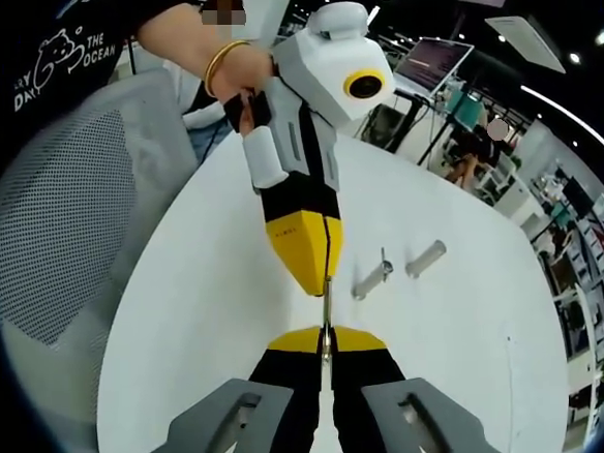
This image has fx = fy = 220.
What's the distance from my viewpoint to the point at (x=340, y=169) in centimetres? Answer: I'd estimate 39.1 centimeters.
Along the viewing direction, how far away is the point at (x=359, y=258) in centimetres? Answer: Approximately 26.8 centimeters.
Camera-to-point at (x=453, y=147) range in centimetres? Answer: Its depth is about 184.3 centimeters.
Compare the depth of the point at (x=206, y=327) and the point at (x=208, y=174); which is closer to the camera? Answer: Looks like the point at (x=206, y=327).
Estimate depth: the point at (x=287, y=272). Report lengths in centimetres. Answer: 22.9 centimeters, roughly.
